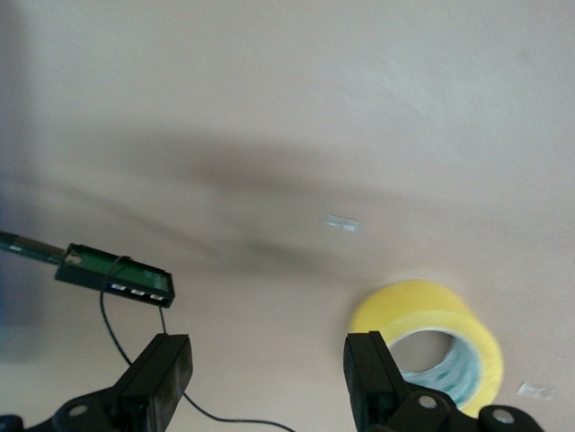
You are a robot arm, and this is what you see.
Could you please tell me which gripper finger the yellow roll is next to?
The yellow roll is next to the right gripper finger.
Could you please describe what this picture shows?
A black two-fingered gripper is over a pale surface with a yellow roll of tape, a dark green device and a thin black cable.
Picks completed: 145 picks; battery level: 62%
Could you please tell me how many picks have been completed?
145 picks have been completed.
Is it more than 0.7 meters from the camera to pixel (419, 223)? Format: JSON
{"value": false}
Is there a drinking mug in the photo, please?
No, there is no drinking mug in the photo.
